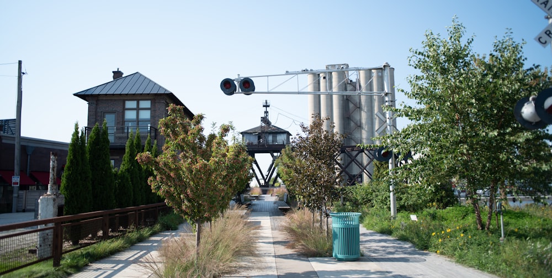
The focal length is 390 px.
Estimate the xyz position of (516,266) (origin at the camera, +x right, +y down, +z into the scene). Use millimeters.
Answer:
(4437, 2343, 7285)

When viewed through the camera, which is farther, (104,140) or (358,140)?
(358,140)

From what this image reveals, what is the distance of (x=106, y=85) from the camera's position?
26859 millimetres

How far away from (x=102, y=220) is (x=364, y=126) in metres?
40.1

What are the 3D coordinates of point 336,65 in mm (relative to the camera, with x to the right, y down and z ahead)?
(6519, -7846, 42188)

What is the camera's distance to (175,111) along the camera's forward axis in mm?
9609

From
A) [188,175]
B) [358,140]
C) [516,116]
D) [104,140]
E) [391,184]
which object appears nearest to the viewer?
[516,116]

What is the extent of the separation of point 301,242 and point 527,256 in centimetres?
549

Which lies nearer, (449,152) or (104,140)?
(449,152)

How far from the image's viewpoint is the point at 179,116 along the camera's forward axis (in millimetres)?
9734

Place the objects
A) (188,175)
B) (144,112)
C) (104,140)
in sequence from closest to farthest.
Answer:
1. (188,175)
2. (104,140)
3. (144,112)

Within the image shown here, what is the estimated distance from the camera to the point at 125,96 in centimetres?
2592

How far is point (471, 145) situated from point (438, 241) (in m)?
2.81

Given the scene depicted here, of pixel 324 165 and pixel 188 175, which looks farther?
pixel 324 165

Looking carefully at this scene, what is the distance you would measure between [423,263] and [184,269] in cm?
549

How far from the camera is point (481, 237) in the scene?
9281mm

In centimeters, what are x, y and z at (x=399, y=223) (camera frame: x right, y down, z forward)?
(442, 301, 1408)

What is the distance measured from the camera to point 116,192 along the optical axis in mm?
15492

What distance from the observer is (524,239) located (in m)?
8.63

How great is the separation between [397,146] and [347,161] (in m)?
37.8

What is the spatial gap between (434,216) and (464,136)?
5384 mm

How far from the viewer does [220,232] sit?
1087cm

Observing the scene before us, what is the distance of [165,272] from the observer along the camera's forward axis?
23.5 feet
